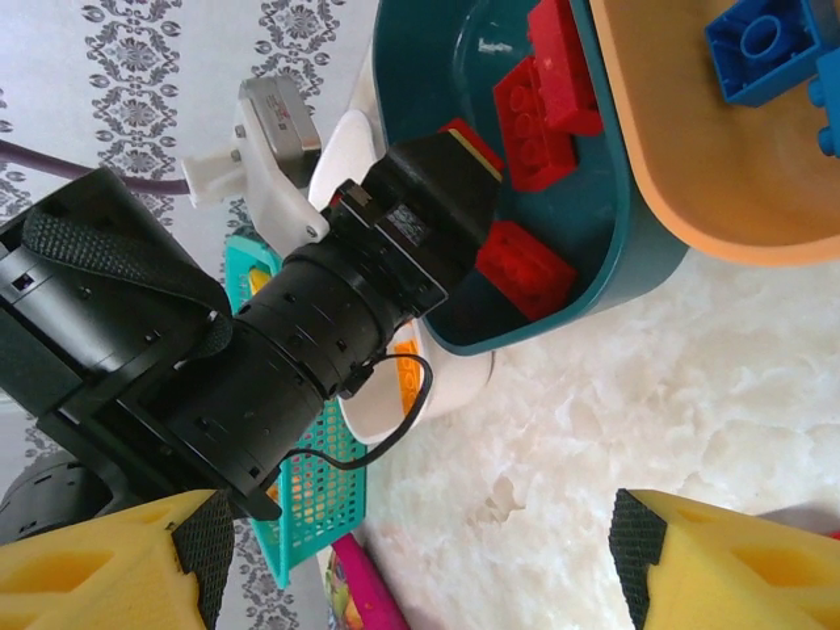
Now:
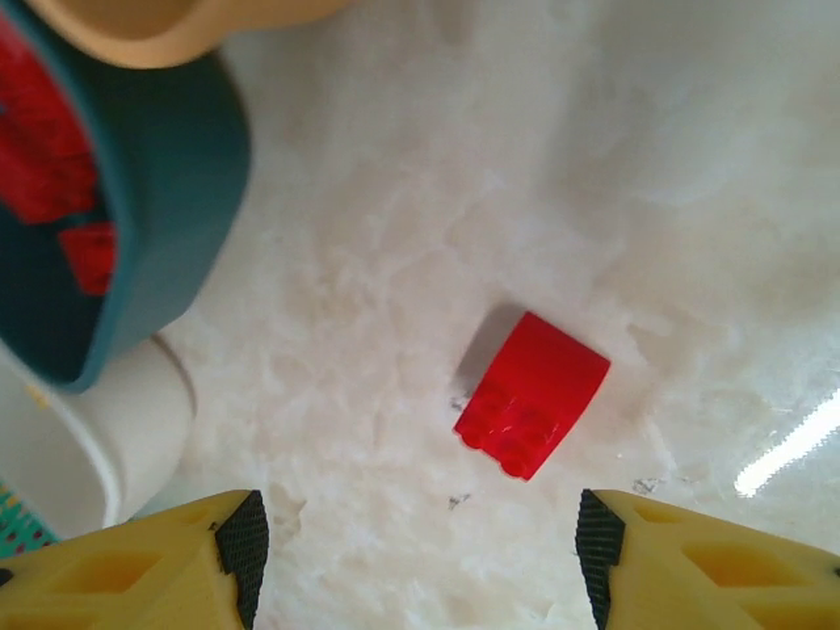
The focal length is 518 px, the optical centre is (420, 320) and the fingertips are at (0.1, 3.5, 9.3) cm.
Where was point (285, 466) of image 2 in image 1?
[526, 474]
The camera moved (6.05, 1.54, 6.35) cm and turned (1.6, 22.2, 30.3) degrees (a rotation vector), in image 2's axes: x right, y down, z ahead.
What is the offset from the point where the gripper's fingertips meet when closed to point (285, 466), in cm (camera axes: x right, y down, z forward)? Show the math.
In image 1: (526, 474)
Lens distortion: small
With the camera's turn undone = (526, 474) rotated by (-1.6, -22.2, -30.3) degrees = (398, 463)
Parallax in x = 398 − 285 = 113 px
Pixels from centre = 398 − 420 = -22 px
Depth = (focal length × move right − pixels from centre × move ahead) / parallax = (518 × 6.05 − (-22) × 6.35) / 113 = (3133.9 − (-139.7)) / 113 = 3273.6 / 113 = 29.0 cm
Right of the camera = (x − centre x) × depth / focal length = (285 − 420) × 29.0 / 518 = -7.6 cm
Down from the camera = (y − centre y) × depth / focal length = (466 − 320) × 29.0 / 518 = 8.2 cm
Offset = (right, down, depth) − fingertips = (-7.6, 8.2, 29.0) − (0.1, 3.5, 9.3) = (-7.7, 4.7, 19.7) cm
Between the fingers? no
